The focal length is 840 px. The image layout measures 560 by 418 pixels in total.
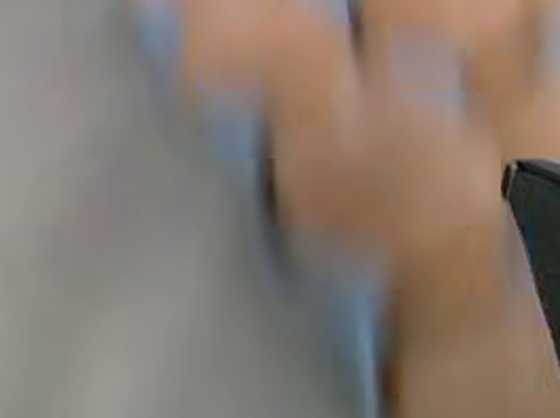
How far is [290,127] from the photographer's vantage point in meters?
0.190

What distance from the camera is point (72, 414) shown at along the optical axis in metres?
0.160

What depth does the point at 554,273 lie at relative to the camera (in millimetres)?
99

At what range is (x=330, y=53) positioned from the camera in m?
0.198

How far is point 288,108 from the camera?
0.630 feet

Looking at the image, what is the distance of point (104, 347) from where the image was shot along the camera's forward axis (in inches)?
6.74

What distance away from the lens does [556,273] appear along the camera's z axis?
0.099 metres

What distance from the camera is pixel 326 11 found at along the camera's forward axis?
20.9 centimetres

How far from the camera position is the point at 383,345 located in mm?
165
